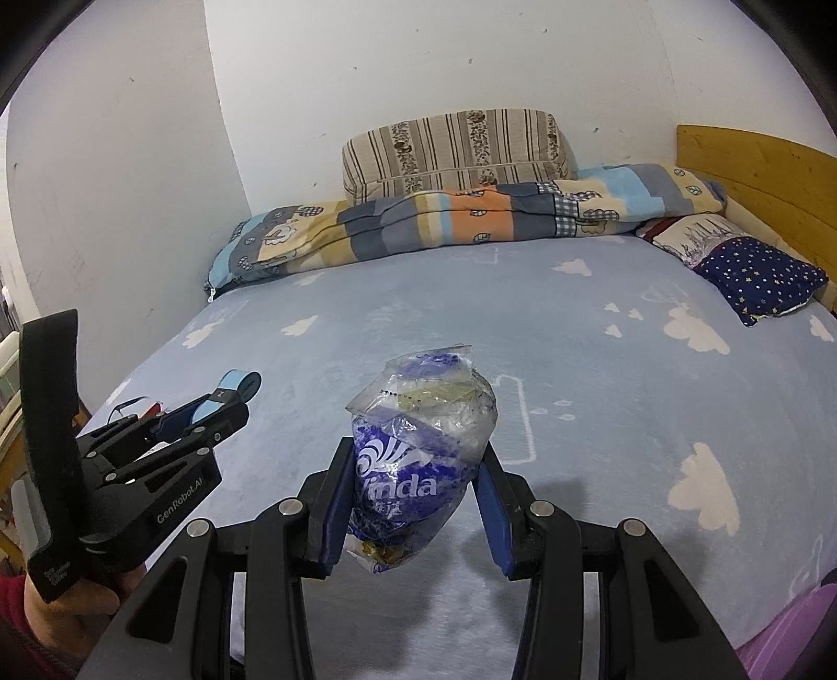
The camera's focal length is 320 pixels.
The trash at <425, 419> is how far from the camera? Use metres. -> 0.106
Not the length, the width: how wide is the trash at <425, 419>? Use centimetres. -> 4.3
